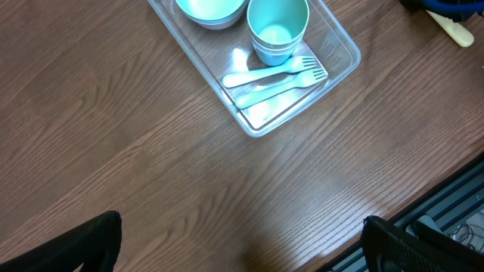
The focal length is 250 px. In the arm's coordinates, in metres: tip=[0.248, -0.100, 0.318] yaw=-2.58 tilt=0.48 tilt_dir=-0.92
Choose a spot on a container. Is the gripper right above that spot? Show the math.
Container: at (219, 50)
Spot straight below the gripper: (250, 160)
Offset right in the image ≈ -0.057 m
Offset up in the image ≈ 0.191 m
Image right, in the arm's axes = (cos(yaw), sin(yaw)) = (cos(-2.58), sin(-2.58)) = (-0.846, -0.533)
Image up, in the arm's axes = (-sin(yaw), cos(yaw)) = (0.533, -0.846)
Move = offset right × image right + offset up × image up = -0.057 × (-0.846, -0.533) + 0.191 × (0.533, -0.846) = (0.150, -0.131) m
Goal = tip + move = (0.248, -0.100) + (0.150, -0.131) = (0.398, -0.231) m
Distance to move = √(0.150² + (-0.131)²) = 0.199 m
Lined up (within 0.02 m)? 0.199 ≥ 0.02, so no
